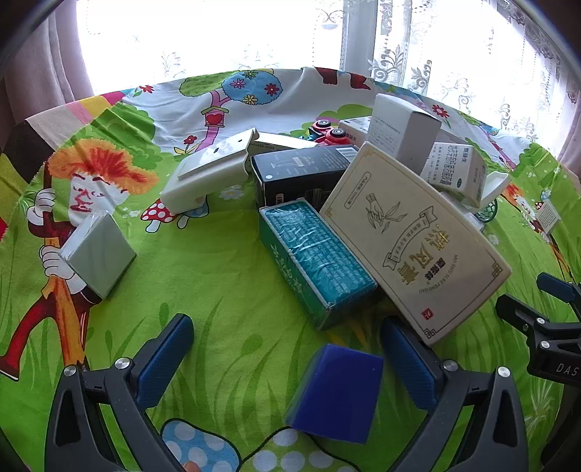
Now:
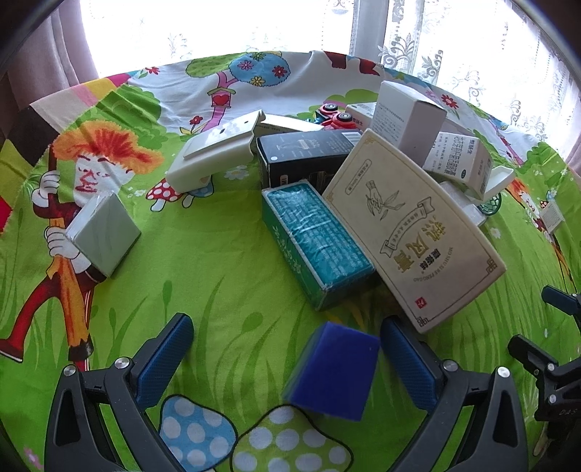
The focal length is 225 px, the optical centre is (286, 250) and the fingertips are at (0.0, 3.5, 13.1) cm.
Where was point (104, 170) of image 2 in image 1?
[99, 190]
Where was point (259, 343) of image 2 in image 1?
[260, 366]
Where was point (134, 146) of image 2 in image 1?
[128, 166]
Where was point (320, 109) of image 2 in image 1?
[313, 126]
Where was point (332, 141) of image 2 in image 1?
[327, 158]
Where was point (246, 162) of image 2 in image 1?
[240, 181]
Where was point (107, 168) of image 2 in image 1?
[102, 187]
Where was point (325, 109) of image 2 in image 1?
[318, 125]
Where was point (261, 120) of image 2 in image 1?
[255, 139]
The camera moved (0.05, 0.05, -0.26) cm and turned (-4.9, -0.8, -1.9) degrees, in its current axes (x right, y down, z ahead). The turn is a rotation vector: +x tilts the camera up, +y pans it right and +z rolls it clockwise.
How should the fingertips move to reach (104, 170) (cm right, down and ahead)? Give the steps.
Match in image 1: (99, 190)
Lens distortion: too large to triangulate
Depth by eye ≈ 15.4 cm
Right of the camera ≈ -17.8 cm
Down from the camera ≈ -7.8 cm
Offset = (right, down, depth) − fingertips = (-17.8, -7.8, 15.4) − (0.0, 3.5, 13.1) = (-17.8, -11.3, 2.3) cm
Is that point where the fingertips would close? no
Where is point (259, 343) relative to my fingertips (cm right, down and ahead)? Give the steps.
Match in image 1: (260, 366)
Lens distortion: too large to triangulate
Depth by eye ≈ 10.6 cm
Right of the camera ≈ -1.4 cm
Down from the camera ≈ 4.7 cm
Offset = (right, down, depth) − fingertips = (-1.4, 4.7, 10.6) − (0.0, 3.5, 13.1) = (-1.4, 1.2, -2.5) cm
Is that point where the fingertips would close? maybe
